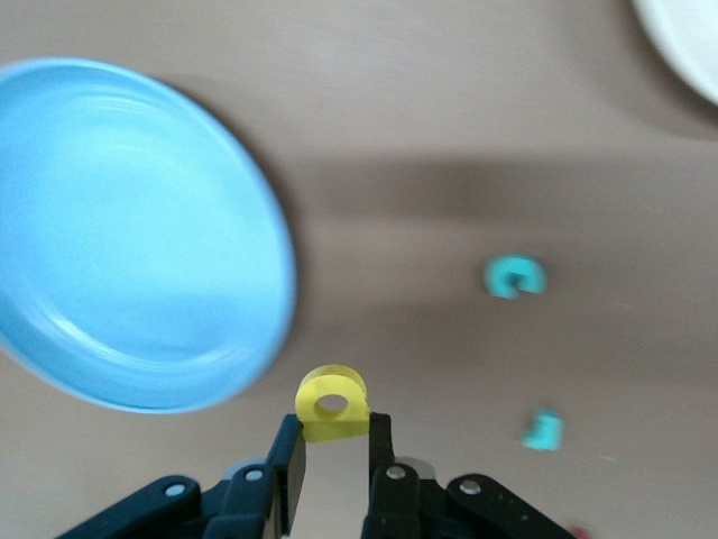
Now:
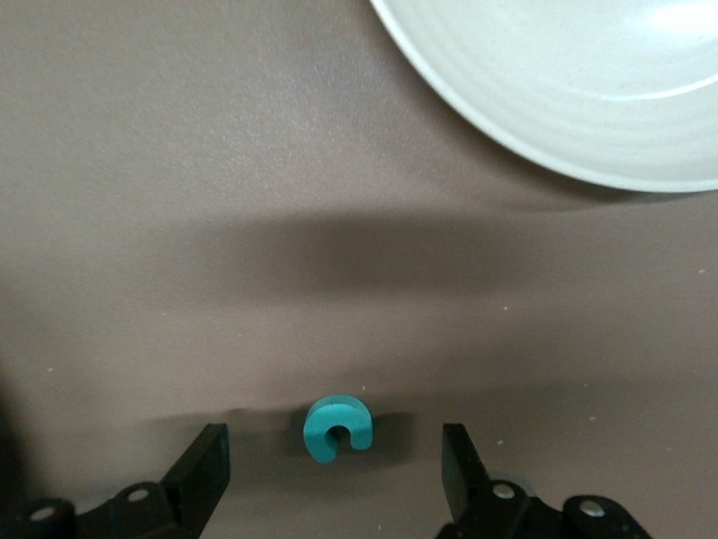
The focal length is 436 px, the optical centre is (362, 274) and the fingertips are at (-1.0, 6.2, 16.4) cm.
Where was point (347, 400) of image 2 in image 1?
[525, 257]
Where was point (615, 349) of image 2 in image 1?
out of view
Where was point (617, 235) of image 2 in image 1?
out of view
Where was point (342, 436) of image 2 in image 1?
[520, 280]
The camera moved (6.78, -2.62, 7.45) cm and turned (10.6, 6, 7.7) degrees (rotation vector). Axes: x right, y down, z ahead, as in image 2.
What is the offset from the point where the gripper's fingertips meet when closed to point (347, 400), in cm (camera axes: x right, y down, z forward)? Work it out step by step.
Match in image 1: (525, 257)
Lens distortion: small
With the camera's turn undone = (525, 257) rotated by (-10.6, -6, -7.7) degrees = (477, 319)
Disparity in x = 477 - 347 = 130 px
Pixels from centre = 477 - 362 = 115 px
Depth = (focal length * move right - pixels from centre * move ahead) / disparity = (436 * 6.78 - 115 * 7.45) / 130 = (2956.08 - 856.75) / 130 = 2099.33 / 130 = 16.1 cm
Right of the camera = (x - centre x) * depth / focal length = (347 - 362) * 16.1 / 436 = -0.6 cm
Down from the camera = (y - centre y) * depth / focal length = (400 - 274) * 16.1 / 436 = 4.7 cm
Offset = (right, down, depth) - fingertips = (-0.6, 4.7, 16.1) - (-1.0, 6.2, 16.4) = (0.4, -1.5, -0.3) cm
If I closed now, would that point be between the fingertips? maybe
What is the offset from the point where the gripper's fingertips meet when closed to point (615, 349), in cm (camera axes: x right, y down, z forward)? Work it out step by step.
Match in image 1: out of view, so can't triangulate
Depth by eye ≈ 16.0 cm
Right of the camera = (x - centre x) * depth / focal length = (615 - 362) * 16.0 / 436 = 9.3 cm
Down from the camera = (y - centre y) * depth / focal length = (349 - 274) * 16.0 / 436 = 2.8 cm
Offset = (right, down, depth) - fingertips = (9.3, 2.8, 16.0) - (-1.0, 6.2, 16.4) = (10.3, -3.4, -0.4) cm
If I closed now, would that point be between the fingertips? no
